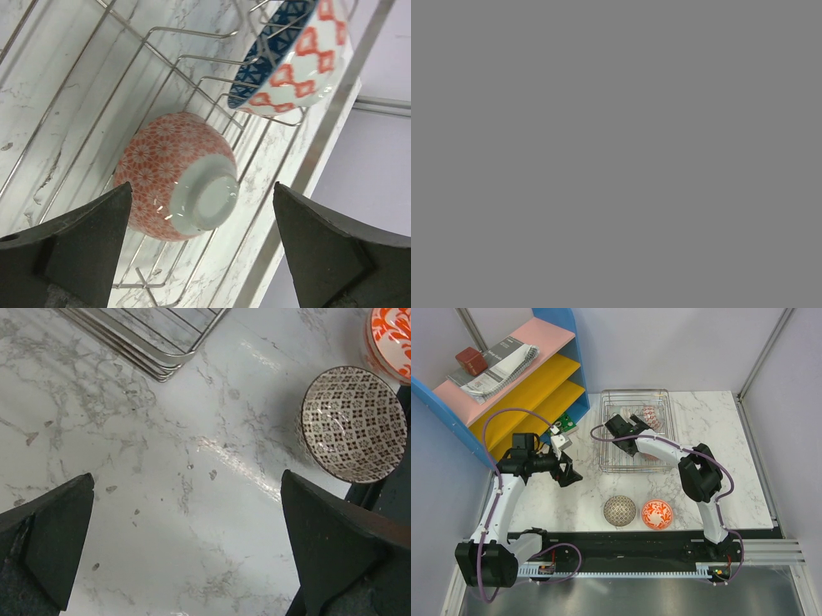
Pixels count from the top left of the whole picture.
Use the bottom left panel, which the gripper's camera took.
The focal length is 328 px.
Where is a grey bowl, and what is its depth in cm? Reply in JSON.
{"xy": [354, 425], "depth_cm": 36.3}
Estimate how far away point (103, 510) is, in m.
0.316
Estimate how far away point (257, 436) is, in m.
0.358
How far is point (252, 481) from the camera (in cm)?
34.8
